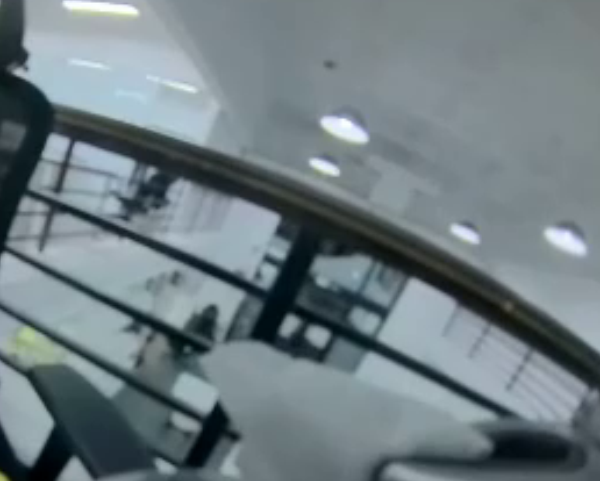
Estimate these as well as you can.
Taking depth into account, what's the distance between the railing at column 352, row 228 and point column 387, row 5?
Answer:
357.8 cm
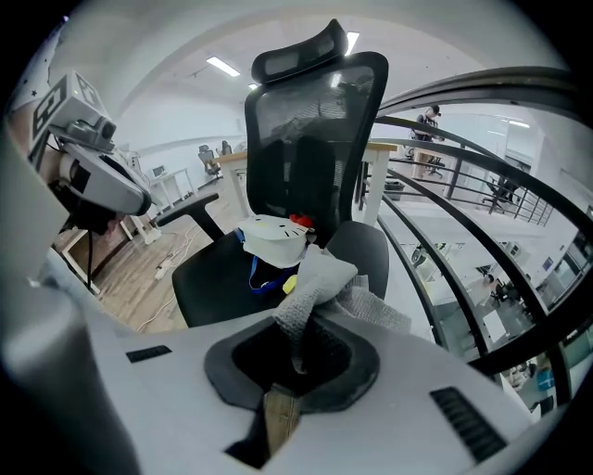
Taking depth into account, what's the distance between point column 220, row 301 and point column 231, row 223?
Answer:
146.9 cm
